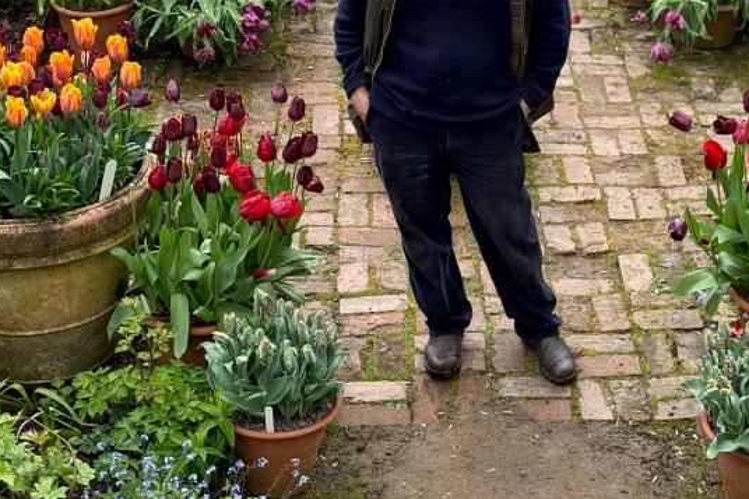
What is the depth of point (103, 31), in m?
6.98
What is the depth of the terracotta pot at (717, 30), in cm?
745.3
